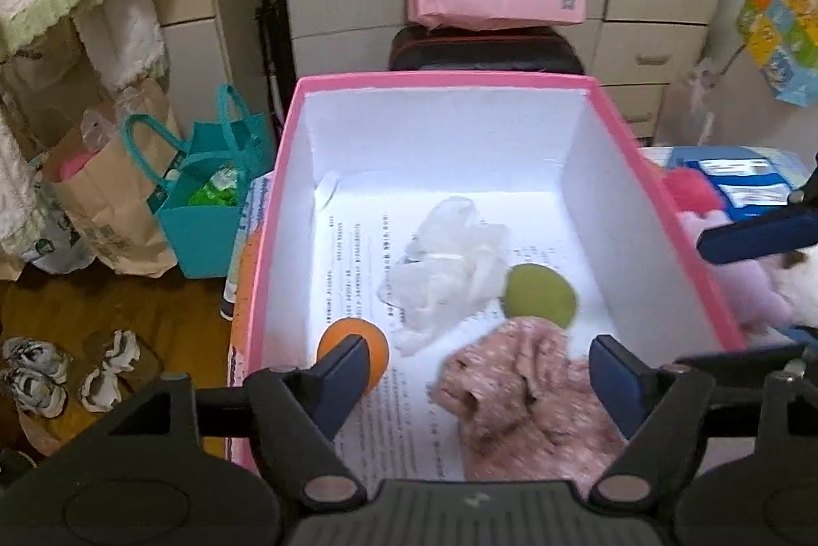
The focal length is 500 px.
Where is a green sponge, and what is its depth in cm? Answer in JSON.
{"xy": [539, 293], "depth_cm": 30.3}
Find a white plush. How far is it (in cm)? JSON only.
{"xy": [810, 275], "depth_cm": 30.3}
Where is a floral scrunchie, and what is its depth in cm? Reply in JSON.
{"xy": [523, 389], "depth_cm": 24.9}
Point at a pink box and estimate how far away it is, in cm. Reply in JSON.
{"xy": [657, 210], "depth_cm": 26.6}
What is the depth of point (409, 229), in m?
0.37
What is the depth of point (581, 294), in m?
0.34
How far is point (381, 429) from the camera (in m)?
0.26
